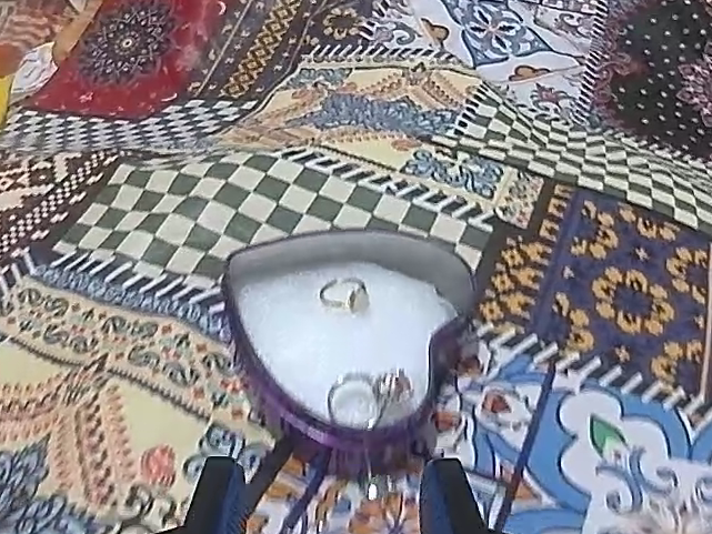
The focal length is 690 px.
The heart-shaped box at (346,439) width? Roughly is fine. Don't use digits.
Answer:
Nine centimetres
Seen from the camera, which is farther off, the patchwork bedspread at (623,289) or the heart-shaped box at (346,439)?
Answer:
The patchwork bedspread
How far is it from the patchwork bedspread at (623,289) over to the heart-shaped box at (346,439)? Roughly is fine. Don't use digits.
Answer:
Seventeen centimetres
